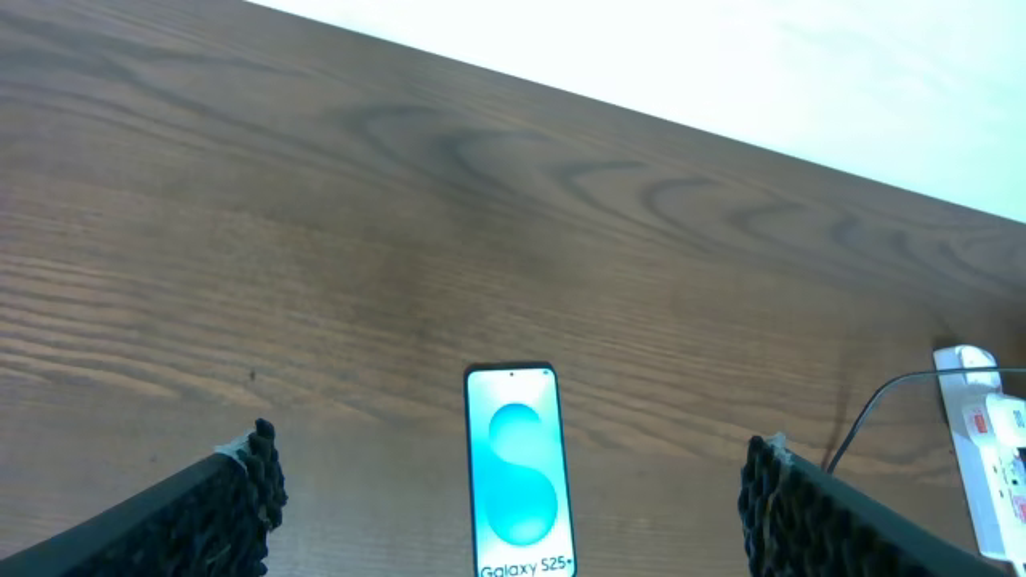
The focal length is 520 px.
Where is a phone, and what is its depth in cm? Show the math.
Position in the image: (521, 518)
Edges: (470, 473), (565, 467)
Span in pixels = √((565 - 470)² + (473 - 467)²) = 95 px
Real span ≈ 7.3 cm
Depth = focal length × real span / span in pixels = 520 × 7.3 / 95 = 40.0 cm
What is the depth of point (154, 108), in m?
0.411
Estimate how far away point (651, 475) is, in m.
0.427
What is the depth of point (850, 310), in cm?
55.3
